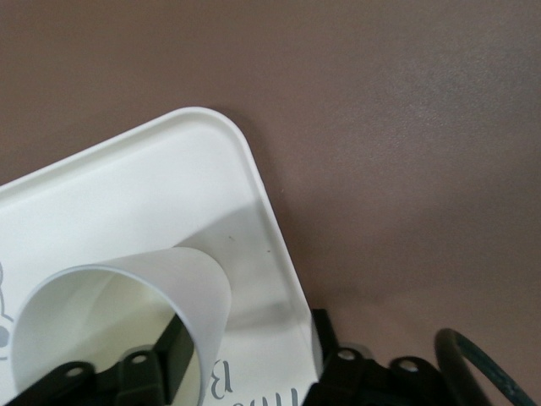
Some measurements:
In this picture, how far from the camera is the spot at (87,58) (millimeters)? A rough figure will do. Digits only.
198

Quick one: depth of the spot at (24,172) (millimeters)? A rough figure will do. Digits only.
208

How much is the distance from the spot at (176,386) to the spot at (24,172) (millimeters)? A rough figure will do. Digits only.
172

